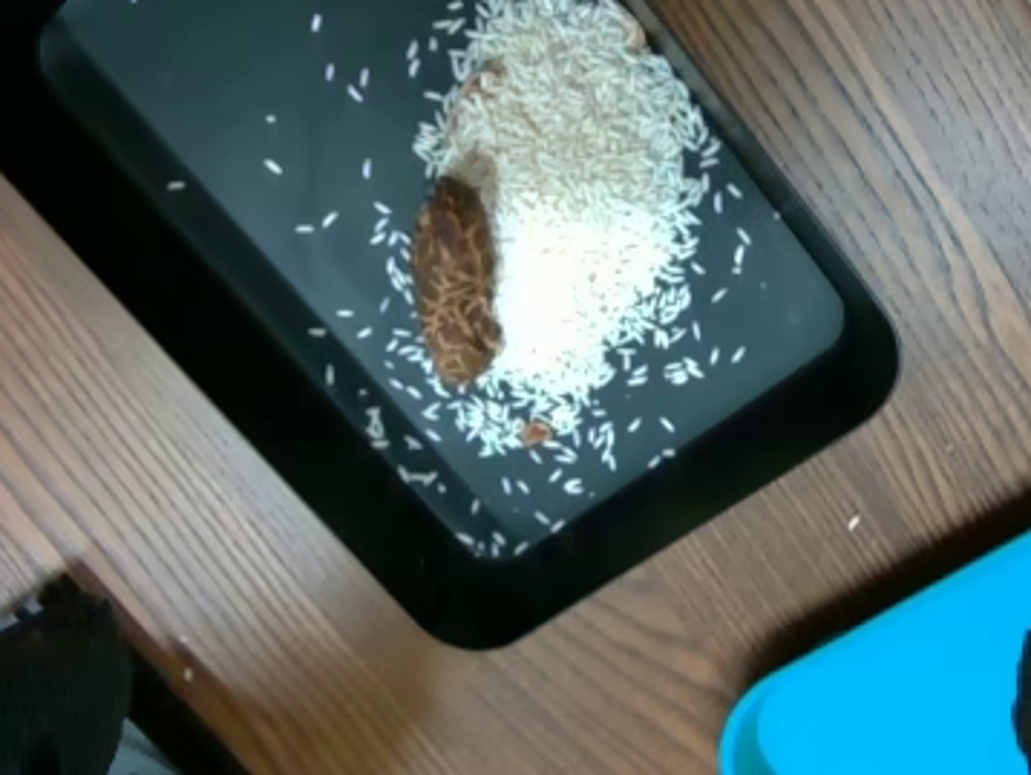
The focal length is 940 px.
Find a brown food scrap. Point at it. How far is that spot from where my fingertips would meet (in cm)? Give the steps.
Where the fingertips would meet: at (567, 649), depth ≈ 9.5 cm
Brown food scrap: at (453, 243), depth ≈ 29.1 cm
Forward = object depth - fingertip depth = 29.1 - 9.5 = 19.6 cm
Right of the fingertips ≈ -3.7 cm
Down from the fingertips ≈ -5.7 cm
Straight-line distance = √(forward² + right² + down²) = √(19.6² + (-3.7)² + (-5.7)²) = 20.7 cm
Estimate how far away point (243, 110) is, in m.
0.31
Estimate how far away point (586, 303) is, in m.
0.31
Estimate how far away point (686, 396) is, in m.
0.32
